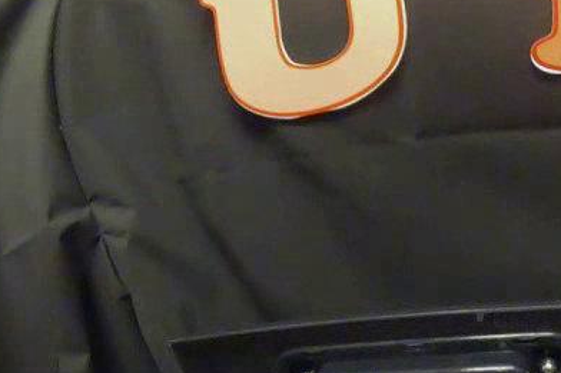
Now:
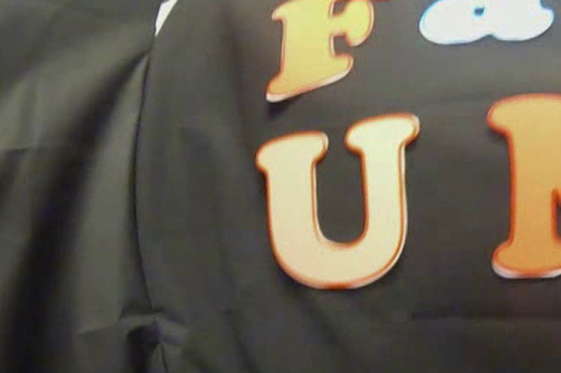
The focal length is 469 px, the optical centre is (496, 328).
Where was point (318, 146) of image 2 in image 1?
out of view
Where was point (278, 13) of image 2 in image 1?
out of view
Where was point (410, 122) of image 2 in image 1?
out of view
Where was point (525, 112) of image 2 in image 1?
out of view
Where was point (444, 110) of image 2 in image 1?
out of view
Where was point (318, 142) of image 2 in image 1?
out of view
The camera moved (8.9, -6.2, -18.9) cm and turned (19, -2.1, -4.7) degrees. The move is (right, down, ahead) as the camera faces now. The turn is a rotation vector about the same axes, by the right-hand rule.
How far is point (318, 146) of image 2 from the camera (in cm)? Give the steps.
Same point in image 1: out of view, so can't triangulate
Depth by eye ≈ 76.2 cm
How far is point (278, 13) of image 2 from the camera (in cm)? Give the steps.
Same point in image 1: out of view, so can't triangulate
Depth by eye ≈ 71.9 cm
